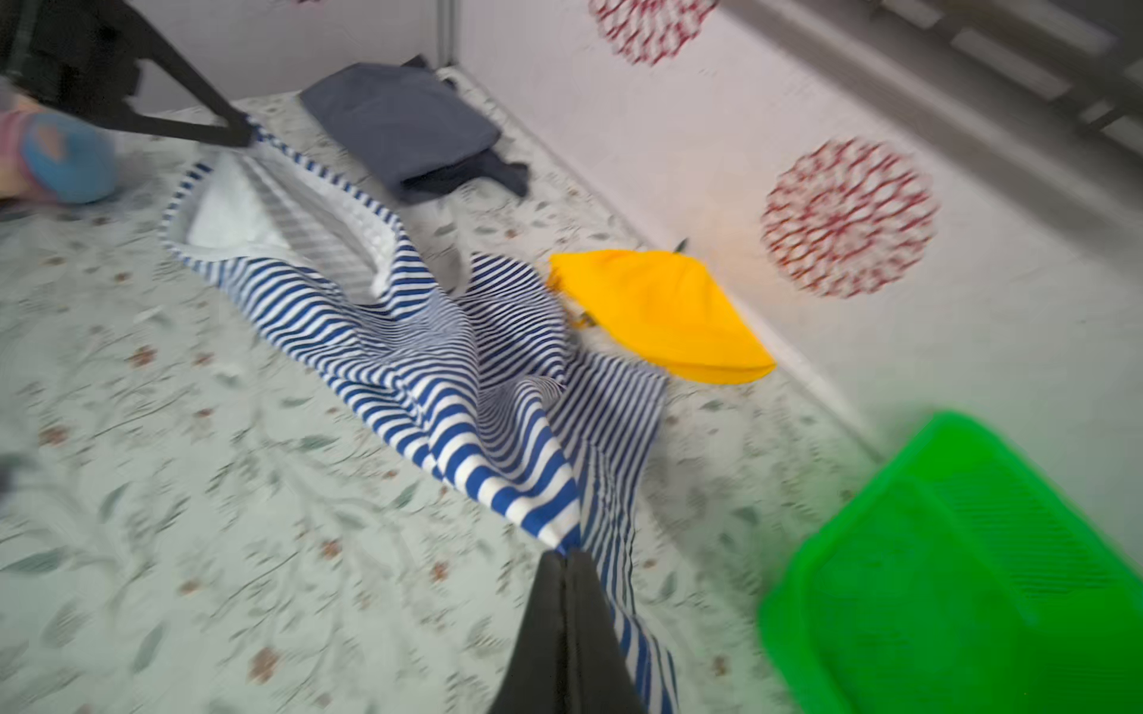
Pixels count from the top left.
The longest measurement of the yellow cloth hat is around twenty-nine centimetres.
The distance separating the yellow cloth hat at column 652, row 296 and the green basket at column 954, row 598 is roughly forty-five centimetres.
